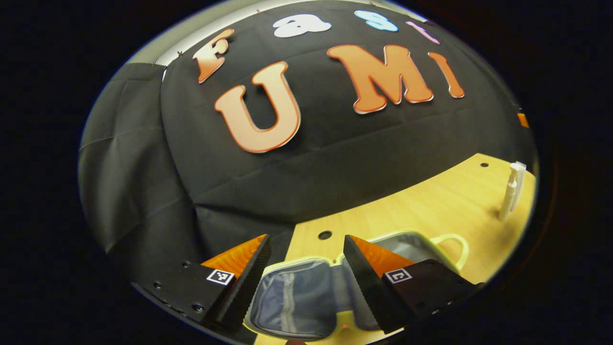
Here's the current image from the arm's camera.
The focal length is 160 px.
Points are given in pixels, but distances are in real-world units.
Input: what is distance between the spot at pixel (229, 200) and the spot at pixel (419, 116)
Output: About 89.2 centimeters.
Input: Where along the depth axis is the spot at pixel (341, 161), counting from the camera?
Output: About 53.4 centimeters.
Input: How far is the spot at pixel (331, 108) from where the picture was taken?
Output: About 46.1 centimeters.
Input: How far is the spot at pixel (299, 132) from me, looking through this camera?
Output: About 49.6 centimeters.
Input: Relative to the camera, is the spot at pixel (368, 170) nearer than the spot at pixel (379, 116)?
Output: No.
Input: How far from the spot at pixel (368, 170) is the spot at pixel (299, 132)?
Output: About 30.4 centimeters.
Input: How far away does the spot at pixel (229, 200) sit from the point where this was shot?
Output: About 58.5 centimeters.
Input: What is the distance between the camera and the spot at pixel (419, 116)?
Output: About 44.8 centimeters.
